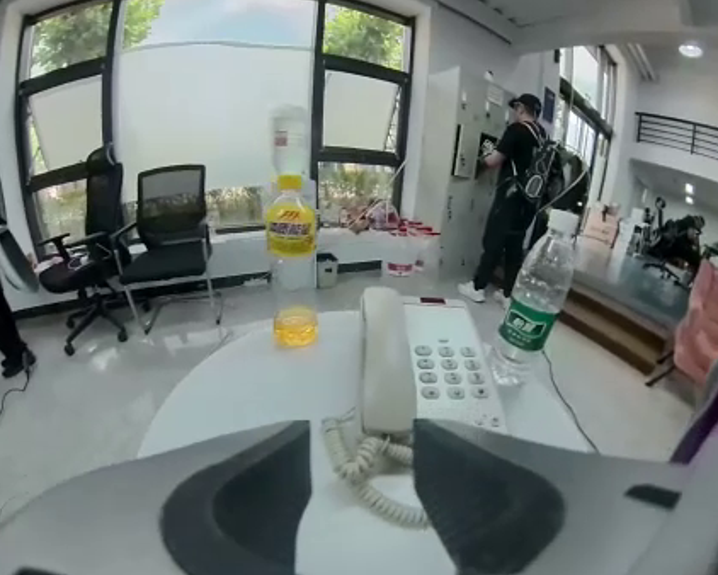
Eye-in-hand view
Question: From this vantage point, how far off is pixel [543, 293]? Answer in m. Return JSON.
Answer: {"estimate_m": 0.26}

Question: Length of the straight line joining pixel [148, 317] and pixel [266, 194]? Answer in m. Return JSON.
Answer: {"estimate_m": 1.42}

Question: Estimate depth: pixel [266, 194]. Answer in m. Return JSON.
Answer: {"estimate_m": 2.21}

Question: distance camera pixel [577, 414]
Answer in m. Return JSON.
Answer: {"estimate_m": 1.01}

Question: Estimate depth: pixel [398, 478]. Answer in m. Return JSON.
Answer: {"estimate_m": 0.20}

